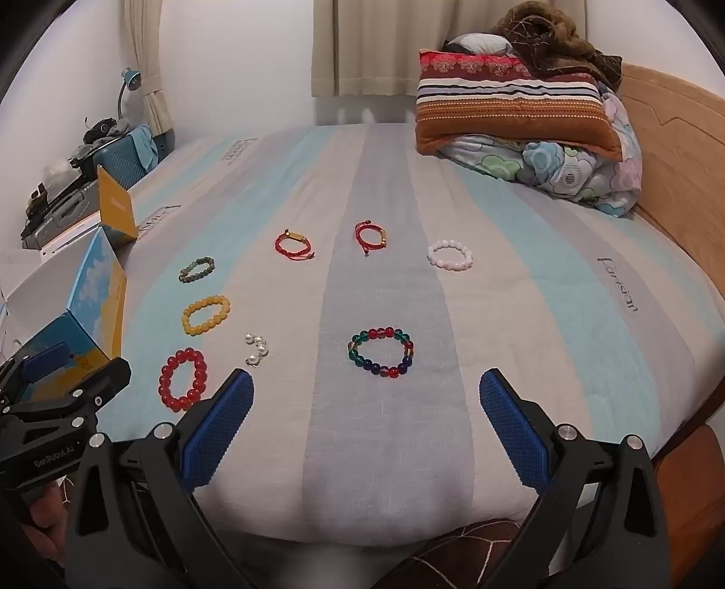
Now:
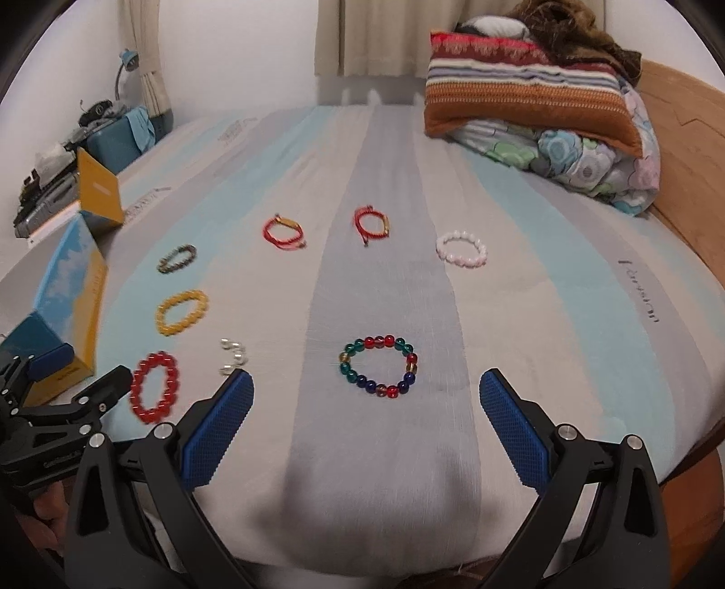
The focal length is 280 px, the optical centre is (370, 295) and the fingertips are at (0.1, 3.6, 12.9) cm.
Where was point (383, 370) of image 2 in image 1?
[385, 356]
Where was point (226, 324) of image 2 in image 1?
[247, 322]
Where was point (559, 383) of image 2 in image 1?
[543, 368]
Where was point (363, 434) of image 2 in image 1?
[371, 408]
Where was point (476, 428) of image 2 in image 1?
[468, 404]
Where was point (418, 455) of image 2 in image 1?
[418, 426]
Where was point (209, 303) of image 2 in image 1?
[230, 306]
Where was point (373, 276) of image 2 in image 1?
[374, 280]
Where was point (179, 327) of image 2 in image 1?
[204, 328]
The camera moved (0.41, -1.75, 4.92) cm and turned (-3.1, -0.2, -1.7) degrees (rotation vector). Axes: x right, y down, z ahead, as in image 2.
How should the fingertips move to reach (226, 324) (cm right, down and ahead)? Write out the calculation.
Same point in image 1: (247, 322)
Lens distortion: too large to triangulate
Depth ≈ 26.1 cm
Right of the camera ≈ -14.8 cm
Down from the camera ≈ 3.0 cm
From the fingertips = (right, down, depth) - fingertips = (-14.8, 3.0, 26.1) - (0.1, 3.6, 12.9) = (-14.9, -0.6, 13.2) cm
If I closed now, would that point be between the fingertips? no
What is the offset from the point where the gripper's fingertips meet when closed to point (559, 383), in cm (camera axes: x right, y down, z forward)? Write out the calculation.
Same point in image 1: (543, 368)
Lens distortion: too large to triangulate
Depth ≈ 21.6 cm
Right of the camera ≈ 18.4 cm
Down from the camera ≈ 8.6 cm
From the fingertips = (right, down, depth) - fingertips = (18.4, 8.6, 21.6) - (0.1, 3.6, 12.9) = (18.3, 5.0, 8.7) cm
If I closed now, would that point be between the fingertips? no
